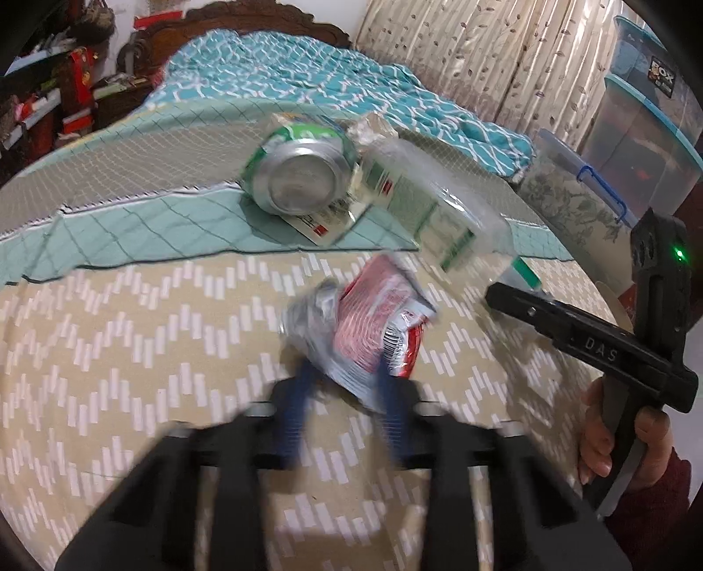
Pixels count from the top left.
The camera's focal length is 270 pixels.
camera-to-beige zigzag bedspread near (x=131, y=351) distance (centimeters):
10.4
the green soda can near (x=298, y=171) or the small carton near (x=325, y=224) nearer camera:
green soda can
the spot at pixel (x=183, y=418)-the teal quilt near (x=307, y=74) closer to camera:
spot at pixel (x=183, y=418)
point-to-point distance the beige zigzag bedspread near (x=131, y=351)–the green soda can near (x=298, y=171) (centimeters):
14.7
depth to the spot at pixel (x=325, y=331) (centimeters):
11.7
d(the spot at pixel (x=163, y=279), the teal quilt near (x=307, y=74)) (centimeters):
125.8
